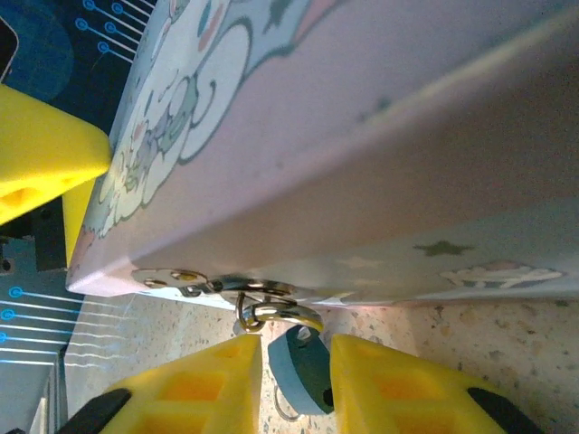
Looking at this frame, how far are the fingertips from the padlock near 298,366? about 1.1 cm
